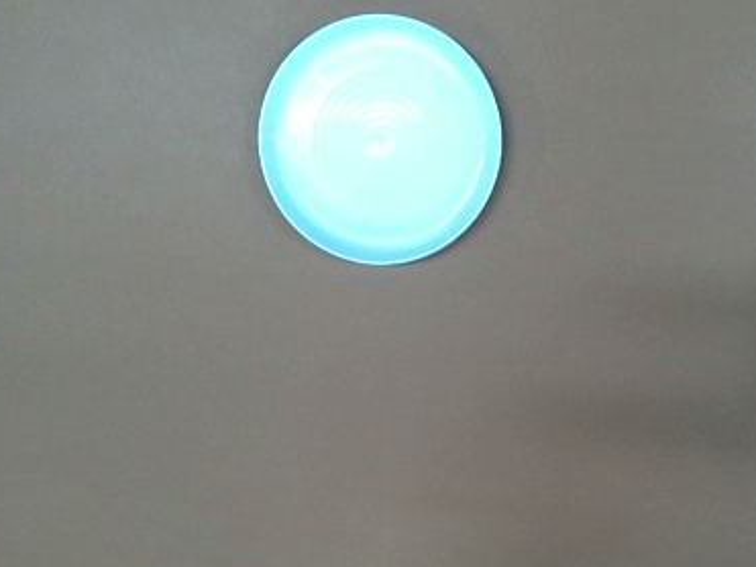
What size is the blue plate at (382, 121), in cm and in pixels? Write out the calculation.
Real span ≈ 18.3 cm
Edge pixels: (380, 15), (380, 264)
Apparent span = 264 − 15 = 249 px
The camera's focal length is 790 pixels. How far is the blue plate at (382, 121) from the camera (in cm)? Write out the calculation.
Distance = focal length × real span / apparent span = 790 × 18.3 / 249 = 58.1 cm
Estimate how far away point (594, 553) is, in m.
0.67
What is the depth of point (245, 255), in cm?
63.0
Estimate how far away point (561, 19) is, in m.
0.59
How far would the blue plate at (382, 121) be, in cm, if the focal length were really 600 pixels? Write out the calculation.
Distance = focal length × real span / apparent span = 600 × 18.3 / 249 = 44.1 cm
